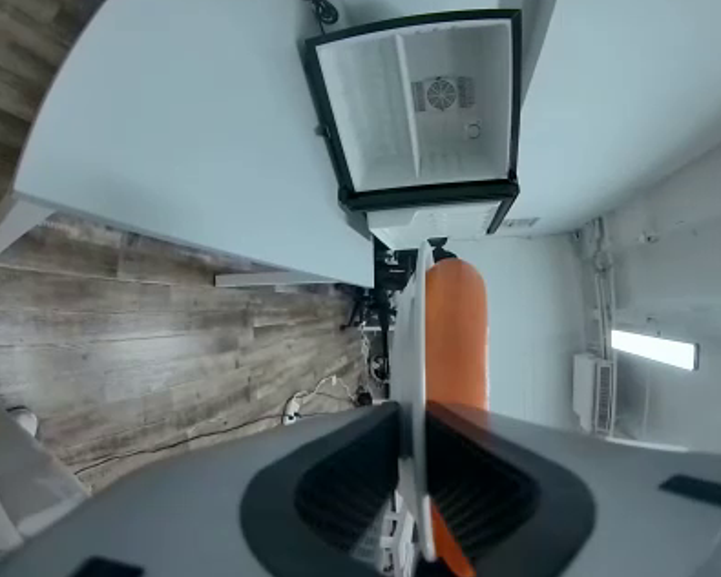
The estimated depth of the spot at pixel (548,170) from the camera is 65.7 in.
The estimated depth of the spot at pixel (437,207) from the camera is 27.3 in.
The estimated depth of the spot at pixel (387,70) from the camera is 25.2 in.
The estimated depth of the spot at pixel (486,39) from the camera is 19.1 in.
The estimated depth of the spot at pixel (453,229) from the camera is 35.9 in.
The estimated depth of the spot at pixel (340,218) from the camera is 30.0 in.
